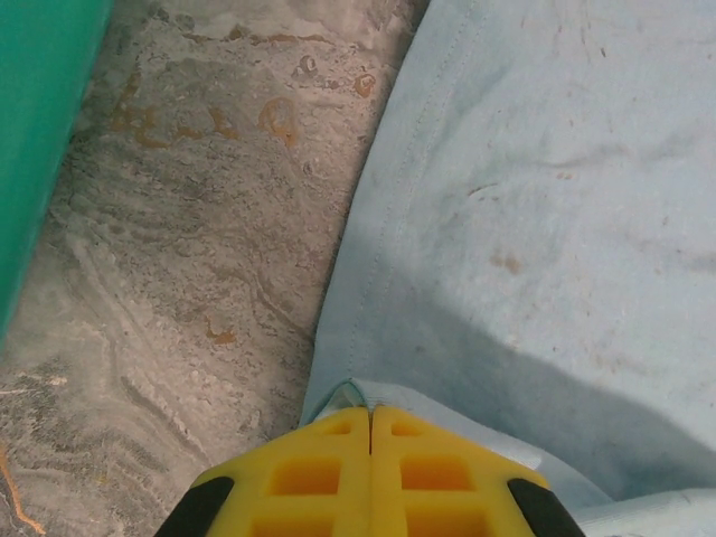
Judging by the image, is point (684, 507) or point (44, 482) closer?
point (44, 482)

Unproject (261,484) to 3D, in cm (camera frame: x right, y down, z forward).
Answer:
(-1.5, 3.1, 6.3)

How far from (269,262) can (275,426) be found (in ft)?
0.183

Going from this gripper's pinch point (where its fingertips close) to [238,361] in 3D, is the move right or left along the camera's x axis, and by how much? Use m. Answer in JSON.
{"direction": "left", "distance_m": 0.043}

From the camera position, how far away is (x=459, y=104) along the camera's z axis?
169mm

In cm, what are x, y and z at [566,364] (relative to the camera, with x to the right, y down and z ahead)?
(8.5, 4.0, 18.3)

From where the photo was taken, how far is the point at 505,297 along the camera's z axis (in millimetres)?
175

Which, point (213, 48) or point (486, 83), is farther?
point (486, 83)

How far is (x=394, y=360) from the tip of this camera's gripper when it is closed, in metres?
0.069

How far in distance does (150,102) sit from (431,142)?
0.319ft

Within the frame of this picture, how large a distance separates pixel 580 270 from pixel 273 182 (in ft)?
0.430

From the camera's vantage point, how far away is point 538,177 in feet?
0.589

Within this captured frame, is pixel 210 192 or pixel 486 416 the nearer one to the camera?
pixel 210 192

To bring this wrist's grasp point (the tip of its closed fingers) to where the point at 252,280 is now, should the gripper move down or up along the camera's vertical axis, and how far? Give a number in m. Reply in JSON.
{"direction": "up", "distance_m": 0.031}

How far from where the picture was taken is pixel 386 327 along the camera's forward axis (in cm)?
16.0

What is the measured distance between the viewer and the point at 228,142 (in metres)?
0.144

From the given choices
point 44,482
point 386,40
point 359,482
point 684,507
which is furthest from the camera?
point 684,507

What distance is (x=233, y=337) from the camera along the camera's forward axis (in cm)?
14.5

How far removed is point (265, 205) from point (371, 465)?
102mm

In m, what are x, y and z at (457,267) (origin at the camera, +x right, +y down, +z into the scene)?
(0.036, 0.000, 0.169)

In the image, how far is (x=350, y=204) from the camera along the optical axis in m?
0.156

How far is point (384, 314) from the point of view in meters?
0.160

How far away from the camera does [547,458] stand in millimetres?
171

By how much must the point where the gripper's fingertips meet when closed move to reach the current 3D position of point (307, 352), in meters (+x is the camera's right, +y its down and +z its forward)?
(-0.021, -0.006, 0.059)

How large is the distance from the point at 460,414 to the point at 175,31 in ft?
0.525

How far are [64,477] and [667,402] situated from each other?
0.240 meters

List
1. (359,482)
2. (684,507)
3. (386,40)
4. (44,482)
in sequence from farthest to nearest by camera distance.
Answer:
1. (684,507)
2. (386,40)
3. (44,482)
4. (359,482)
